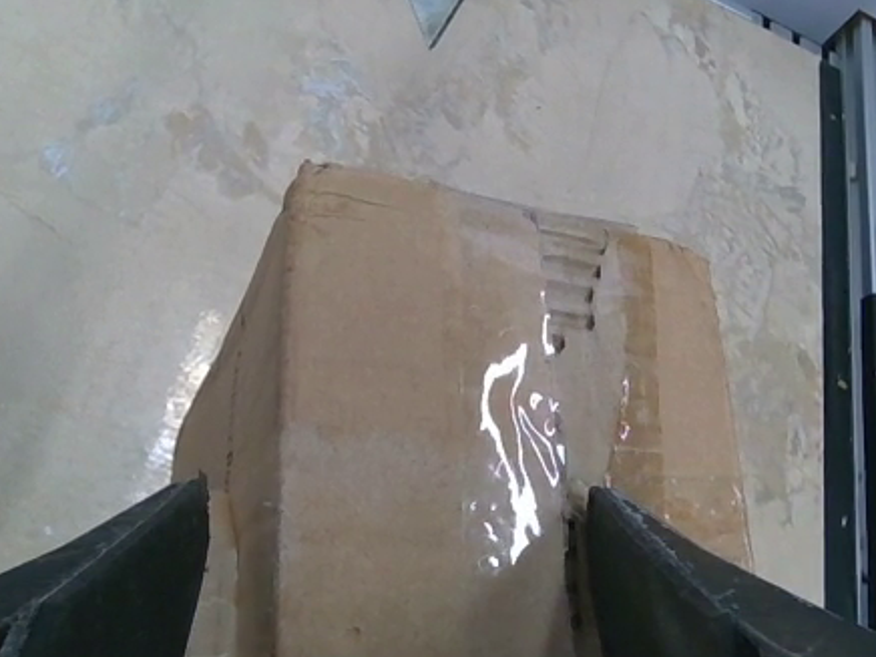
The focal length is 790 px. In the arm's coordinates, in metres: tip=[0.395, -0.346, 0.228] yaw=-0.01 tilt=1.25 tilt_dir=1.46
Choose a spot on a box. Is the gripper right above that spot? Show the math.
Box: pixel (445, 356)
Going straight down, the gripper lands at: (393, 501)
Gap right in the picture ≈ 0.008 m
Gap up in the picture ≈ 0.026 m
Picture right, in the arm's axes = (cos(yaw), sin(yaw)) = (cos(-0.01), sin(-0.01)) = (1.000, -0.010)
Picture up, in the arm's axes = (-sin(yaw), cos(yaw)) = (0.010, 1.000)
Move = gap right × picture right + gap up × picture up = 0.008 × (1.000, -0.010) + 0.026 × (0.010, 1.000) = (0.008, 0.026) m
Goal = tip + move = (0.395, -0.346) + (0.008, 0.026) = (0.403, -0.320) m
Length of the move = √(0.008² + 0.026²) = 0.027 m
Lined up (within 0.02 m)? 0.027 ≥ 0.02, so no
